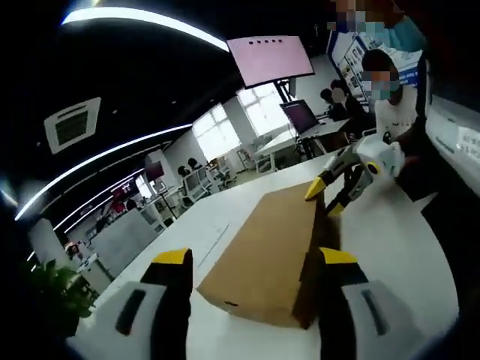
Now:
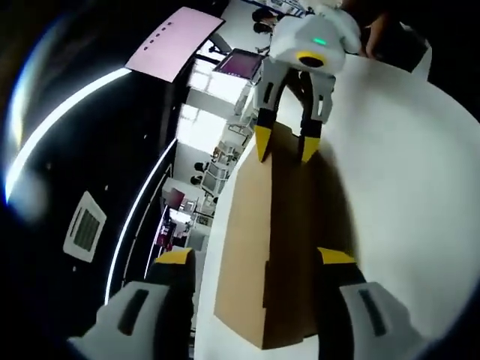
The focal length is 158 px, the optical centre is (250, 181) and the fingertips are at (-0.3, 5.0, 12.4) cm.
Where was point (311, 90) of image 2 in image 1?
[357, 180]
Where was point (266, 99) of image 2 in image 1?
[335, 168]
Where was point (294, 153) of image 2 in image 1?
[323, 207]
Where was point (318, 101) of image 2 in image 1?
[356, 188]
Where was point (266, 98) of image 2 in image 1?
[335, 168]
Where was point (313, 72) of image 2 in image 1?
[365, 171]
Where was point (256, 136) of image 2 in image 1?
[316, 184]
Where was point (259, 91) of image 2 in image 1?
[335, 161]
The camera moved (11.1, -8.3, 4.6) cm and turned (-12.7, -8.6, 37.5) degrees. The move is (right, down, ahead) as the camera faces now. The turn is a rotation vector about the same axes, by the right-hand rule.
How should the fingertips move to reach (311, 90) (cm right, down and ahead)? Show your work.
In image 1: (357, 180)
Lens distortion: too large to triangulate
Depth by eye ≈ 16.5 cm
Right of the camera ≈ 7.7 cm
Down from the camera ≈ -11.6 cm
Offset = (right, down, depth) − fingertips = (7.7, -11.6, 16.5) − (-0.3, 5.0, 12.4) = (8.0, -16.6, 4.1) cm
Would closing now pinch that exact spot? no
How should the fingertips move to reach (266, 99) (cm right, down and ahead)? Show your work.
In image 1: (335, 168)
Lens distortion: too large to triangulate
Depth by eye ≈ 17.1 cm
Right of the camera ≈ 1.9 cm
Down from the camera ≈ -9.9 cm
Offset = (right, down, depth) − fingertips = (1.9, -9.9, 17.1) − (-0.3, 5.0, 12.4) = (2.2, -14.9, 4.7) cm
Would closing now pinch that exact spot? no
